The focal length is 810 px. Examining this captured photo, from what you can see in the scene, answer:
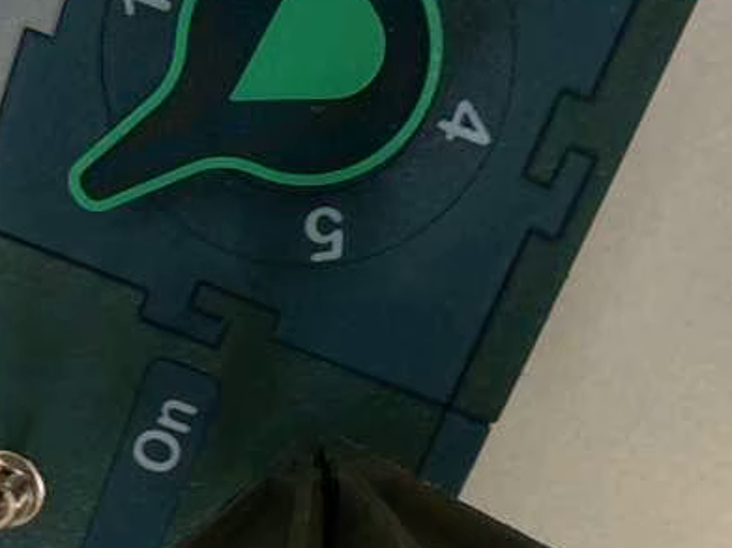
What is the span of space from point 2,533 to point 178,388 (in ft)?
0.16

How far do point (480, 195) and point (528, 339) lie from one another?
0.03m

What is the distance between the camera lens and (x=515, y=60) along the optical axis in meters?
0.15

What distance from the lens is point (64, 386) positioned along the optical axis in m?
0.15

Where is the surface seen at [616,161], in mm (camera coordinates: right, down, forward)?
(45, -20, 158)

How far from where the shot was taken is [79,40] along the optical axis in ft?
0.48

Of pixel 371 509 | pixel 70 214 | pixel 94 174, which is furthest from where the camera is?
pixel 70 214

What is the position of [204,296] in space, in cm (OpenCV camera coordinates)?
(-3.1, 0.4, 15.5)

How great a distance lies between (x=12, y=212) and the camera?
14.9 centimetres

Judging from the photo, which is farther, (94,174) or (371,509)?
(94,174)

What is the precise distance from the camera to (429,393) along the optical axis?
0.532 ft

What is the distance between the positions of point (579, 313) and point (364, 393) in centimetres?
11.5

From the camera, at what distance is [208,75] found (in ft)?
0.42

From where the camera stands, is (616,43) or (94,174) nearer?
(94,174)

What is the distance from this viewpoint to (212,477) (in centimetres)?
16.1

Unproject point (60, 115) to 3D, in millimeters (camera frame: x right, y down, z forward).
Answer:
(-57, -30, 147)

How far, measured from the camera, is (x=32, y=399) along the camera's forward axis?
0.15 metres

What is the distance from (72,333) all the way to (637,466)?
18.8cm

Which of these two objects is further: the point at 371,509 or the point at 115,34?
the point at 115,34

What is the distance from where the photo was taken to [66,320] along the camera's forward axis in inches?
6.03

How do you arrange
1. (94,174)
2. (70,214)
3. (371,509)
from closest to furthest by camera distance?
1. (371,509)
2. (94,174)
3. (70,214)
